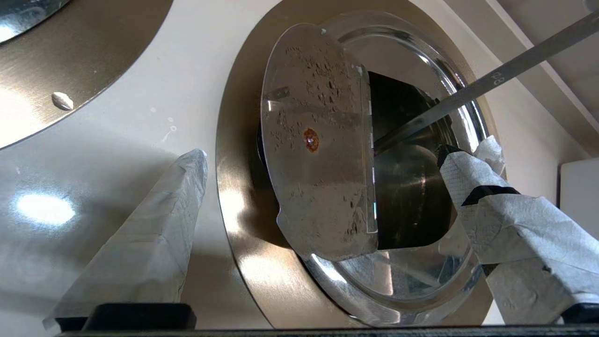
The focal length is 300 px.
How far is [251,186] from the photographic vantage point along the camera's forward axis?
167 mm

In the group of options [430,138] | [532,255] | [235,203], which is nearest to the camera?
[532,255]

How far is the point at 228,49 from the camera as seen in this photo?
17.4cm

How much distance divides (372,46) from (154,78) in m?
0.158

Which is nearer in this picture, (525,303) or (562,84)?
(525,303)

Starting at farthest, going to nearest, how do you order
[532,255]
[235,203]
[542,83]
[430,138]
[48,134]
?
[542,83] > [430,138] > [235,203] > [48,134] > [532,255]

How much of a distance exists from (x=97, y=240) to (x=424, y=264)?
0.210m

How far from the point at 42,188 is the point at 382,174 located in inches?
7.54

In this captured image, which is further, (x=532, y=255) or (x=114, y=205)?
(x=114, y=205)

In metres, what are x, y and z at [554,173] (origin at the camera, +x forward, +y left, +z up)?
(0.389, -0.328, -0.006)

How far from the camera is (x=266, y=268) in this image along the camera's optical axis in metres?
0.166

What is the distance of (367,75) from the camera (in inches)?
8.53

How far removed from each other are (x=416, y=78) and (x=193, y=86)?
184 mm

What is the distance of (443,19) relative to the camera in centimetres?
29.6

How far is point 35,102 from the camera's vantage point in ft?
0.401

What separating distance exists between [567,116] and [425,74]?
282 millimetres

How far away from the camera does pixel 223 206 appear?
15.9cm

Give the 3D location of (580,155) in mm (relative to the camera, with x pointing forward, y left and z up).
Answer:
(442, -412, 20)

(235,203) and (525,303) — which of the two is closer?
(525,303)

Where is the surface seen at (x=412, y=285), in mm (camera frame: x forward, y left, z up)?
(216, -80, -84)

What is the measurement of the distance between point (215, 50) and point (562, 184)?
1.481 ft

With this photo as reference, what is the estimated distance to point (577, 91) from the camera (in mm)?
390

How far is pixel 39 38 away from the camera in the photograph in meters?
0.124
